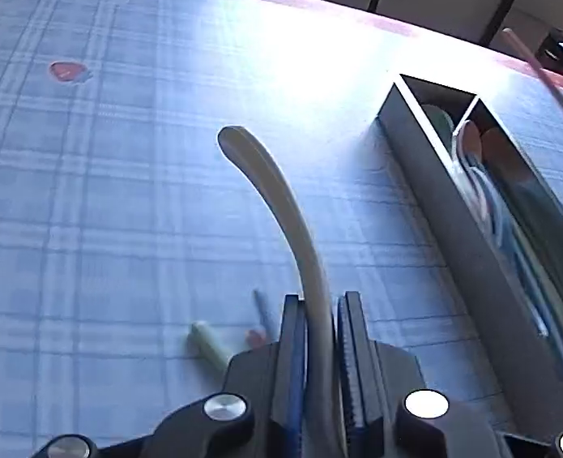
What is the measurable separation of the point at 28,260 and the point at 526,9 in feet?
5.469

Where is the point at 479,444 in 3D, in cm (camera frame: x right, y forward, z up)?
(3.0, 7.0, -3.5)

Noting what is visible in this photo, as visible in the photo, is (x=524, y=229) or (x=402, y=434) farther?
(x=524, y=229)

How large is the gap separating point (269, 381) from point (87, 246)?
15.4 centimetres

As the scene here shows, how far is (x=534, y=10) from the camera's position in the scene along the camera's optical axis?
139.4 cm

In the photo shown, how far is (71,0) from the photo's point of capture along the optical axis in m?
0.362

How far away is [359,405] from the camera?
8.3 centimetres

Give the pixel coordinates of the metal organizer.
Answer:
(513, 253)

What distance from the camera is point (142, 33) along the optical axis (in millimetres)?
357

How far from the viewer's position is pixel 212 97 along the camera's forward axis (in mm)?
328

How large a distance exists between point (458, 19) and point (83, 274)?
4.930 feet

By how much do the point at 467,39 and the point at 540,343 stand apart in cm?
149.3

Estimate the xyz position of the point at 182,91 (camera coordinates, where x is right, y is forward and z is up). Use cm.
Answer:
(-6.7, 32.2, 9.1)

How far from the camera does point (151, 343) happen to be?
0.197 m

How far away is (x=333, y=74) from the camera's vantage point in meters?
0.409

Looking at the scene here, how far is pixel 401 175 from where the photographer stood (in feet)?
1.106

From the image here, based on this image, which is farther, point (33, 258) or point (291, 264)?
point (291, 264)

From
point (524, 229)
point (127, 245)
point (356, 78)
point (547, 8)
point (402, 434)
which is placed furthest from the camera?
point (547, 8)
